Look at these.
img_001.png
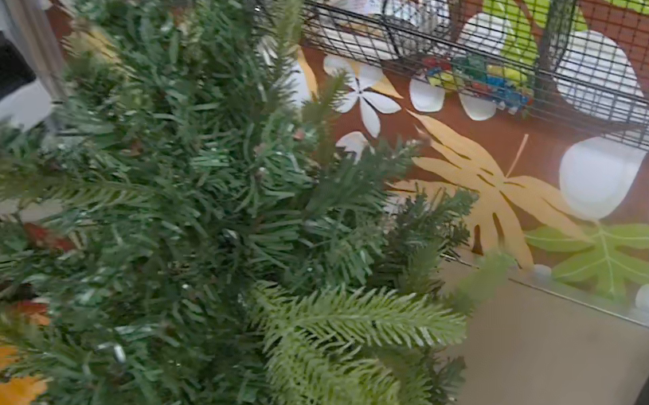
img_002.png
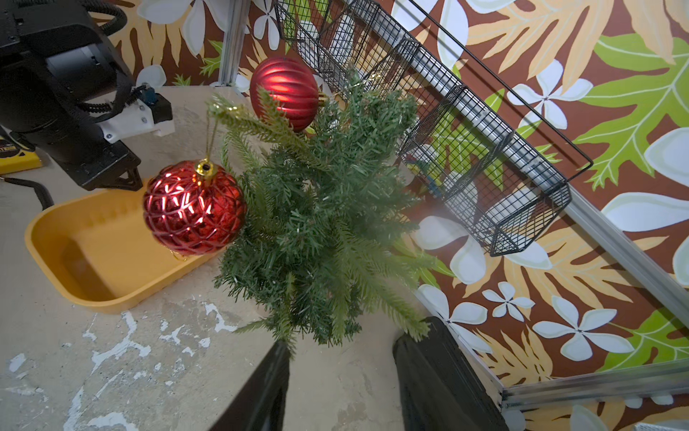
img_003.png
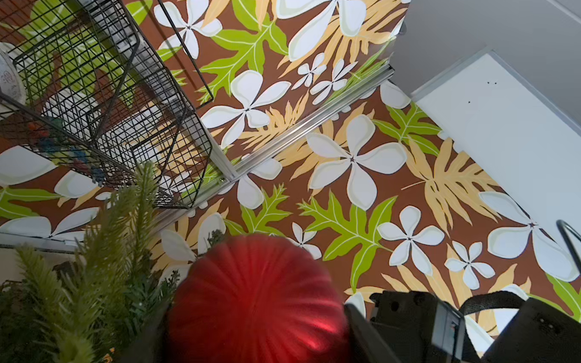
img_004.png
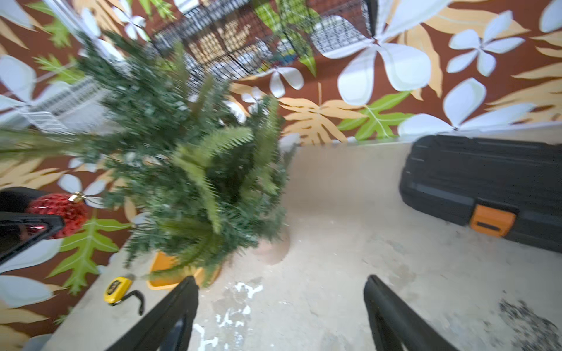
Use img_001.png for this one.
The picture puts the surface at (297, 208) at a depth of 266 millimetres.
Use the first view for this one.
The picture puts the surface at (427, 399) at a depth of 269 millimetres.
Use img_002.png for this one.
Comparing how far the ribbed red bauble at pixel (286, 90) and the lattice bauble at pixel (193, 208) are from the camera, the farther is the ribbed red bauble.
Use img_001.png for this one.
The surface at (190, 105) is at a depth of 230 millimetres.
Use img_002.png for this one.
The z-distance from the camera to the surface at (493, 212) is 509 millimetres.
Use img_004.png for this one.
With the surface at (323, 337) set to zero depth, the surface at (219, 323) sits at 76 millimetres.
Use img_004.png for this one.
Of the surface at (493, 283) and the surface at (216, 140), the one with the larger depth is the surface at (493, 283).
